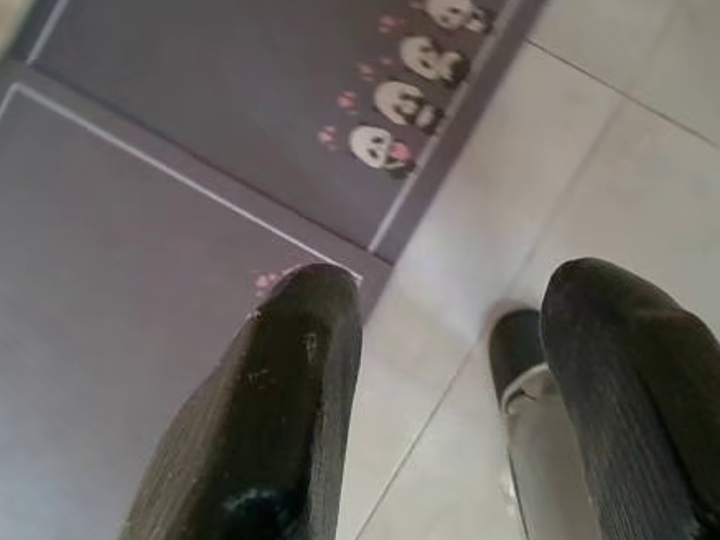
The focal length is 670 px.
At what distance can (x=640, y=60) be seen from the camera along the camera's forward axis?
1.959ft

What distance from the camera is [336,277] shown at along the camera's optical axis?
0.09 meters

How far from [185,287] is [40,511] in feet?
0.93

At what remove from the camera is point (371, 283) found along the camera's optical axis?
25.50 inches

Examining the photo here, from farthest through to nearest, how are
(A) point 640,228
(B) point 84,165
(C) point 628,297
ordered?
1. (B) point 84,165
2. (A) point 640,228
3. (C) point 628,297

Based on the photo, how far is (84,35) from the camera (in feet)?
2.28

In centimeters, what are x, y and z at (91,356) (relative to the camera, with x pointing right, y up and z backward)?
(-27.3, -8.8, -69.9)

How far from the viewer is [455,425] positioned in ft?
2.11

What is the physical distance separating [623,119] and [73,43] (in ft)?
1.84

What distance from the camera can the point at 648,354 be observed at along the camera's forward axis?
6.7cm

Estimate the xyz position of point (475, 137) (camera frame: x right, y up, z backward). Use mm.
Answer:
(111, 128, -627)

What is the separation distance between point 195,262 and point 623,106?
1.457ft

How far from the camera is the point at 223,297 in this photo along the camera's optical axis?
2.198ft

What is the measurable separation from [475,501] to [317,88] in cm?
43.4

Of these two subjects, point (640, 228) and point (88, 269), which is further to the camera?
point (88, 269)

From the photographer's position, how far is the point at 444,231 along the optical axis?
2.088 ft

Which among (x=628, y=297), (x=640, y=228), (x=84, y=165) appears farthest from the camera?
(x=84, y=165)

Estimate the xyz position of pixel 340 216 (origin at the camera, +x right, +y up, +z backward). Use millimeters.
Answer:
(-19, 53, -650)

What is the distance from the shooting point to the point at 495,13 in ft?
2.02

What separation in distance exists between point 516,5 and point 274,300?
0.61 metres

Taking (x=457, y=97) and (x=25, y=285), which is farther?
(x=25, y=285)

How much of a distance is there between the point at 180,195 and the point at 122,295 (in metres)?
0.12

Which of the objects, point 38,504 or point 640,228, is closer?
point 640,228
